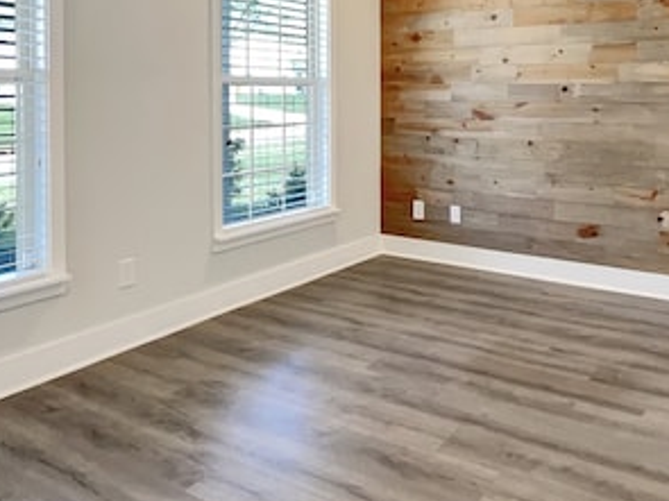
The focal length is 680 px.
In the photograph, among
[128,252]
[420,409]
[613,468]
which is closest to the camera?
[613,468]

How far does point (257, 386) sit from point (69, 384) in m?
0.80

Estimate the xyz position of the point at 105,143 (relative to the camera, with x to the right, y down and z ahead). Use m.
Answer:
(-1.03, -0.50, 3.35)

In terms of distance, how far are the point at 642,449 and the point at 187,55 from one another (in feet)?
9.28

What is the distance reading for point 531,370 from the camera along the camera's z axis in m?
2.97

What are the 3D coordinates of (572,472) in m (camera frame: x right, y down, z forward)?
(0.77, 0.71, 2.15)

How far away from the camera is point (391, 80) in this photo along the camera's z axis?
500 centimetres

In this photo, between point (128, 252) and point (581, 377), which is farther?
point (128, 252)

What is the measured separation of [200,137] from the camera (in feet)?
12.4

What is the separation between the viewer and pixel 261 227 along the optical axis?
419 centimetres

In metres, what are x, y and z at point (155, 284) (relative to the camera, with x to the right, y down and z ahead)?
(-0.87, 0.16, 3.66)

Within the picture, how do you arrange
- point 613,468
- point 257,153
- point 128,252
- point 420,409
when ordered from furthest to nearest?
point 257,153, point 128,252, point 420,409, point 613,468

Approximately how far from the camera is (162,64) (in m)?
3.53

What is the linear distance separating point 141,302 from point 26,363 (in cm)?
61

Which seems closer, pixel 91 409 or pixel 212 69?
pixel 91 409

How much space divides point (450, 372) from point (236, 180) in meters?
1.78

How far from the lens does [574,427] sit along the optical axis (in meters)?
2.44

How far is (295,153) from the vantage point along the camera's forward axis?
4.46 metres

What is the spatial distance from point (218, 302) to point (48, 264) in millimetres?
1006

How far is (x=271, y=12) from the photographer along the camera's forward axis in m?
4.12

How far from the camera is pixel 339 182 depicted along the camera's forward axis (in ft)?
15.7

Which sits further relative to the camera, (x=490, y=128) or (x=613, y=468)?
(x=490, y=128)

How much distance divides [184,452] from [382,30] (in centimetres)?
353
